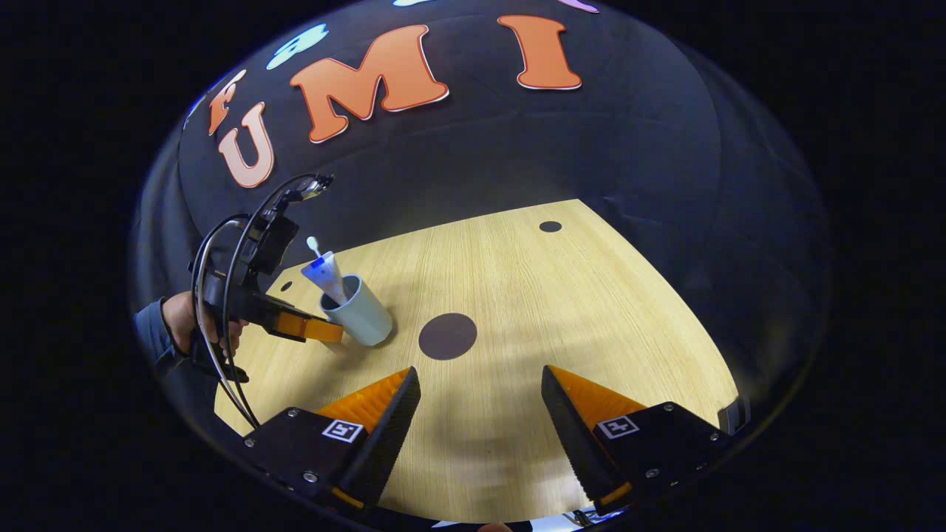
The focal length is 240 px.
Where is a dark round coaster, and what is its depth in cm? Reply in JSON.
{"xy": [447, 336], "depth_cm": 35.0}
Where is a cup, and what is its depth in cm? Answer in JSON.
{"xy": [363, 316], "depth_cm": 30.7}
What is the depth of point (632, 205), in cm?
53.1
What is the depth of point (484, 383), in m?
0.276
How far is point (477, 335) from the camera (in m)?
0.340
